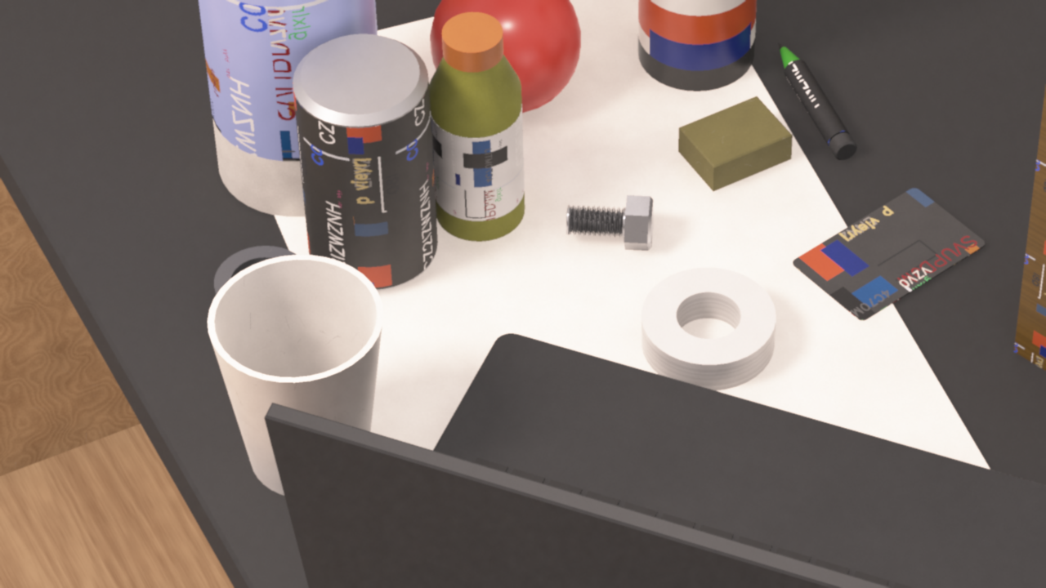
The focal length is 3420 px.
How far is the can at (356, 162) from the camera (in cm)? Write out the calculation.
Real size ≈ 6.5 cm
Edge pixels: (301, 167), (432, 157)
Size in the image = √((432 − 301)² + (167 − 157)²) = 131 px
Depth = focal length × real size / size in the image = 3420 × 6.5 / 131 = 169.7 cm
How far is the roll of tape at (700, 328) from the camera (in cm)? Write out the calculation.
Real size ≈ 6.5 cm
Edge pixels: (641, 328), (775, 328)
Size in the image = 775 − 641 = 134 px
Depth = focal length × real size / size in the image = 3420 × 6.5 / 134 = 165.9 cm
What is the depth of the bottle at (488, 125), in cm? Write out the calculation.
Real size ≈ 4.5 cm
Edge pixels: (431, 128), (522, 124)
Size in the image = √((522 − 431)² + (128 − 124)²) = 91 px
Depth = focal length × real size / size in the image = 3420 × 4.5 / 91 = 169.1 cm
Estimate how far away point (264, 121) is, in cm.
172.0
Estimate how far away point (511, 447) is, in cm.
163.7
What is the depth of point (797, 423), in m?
1.64
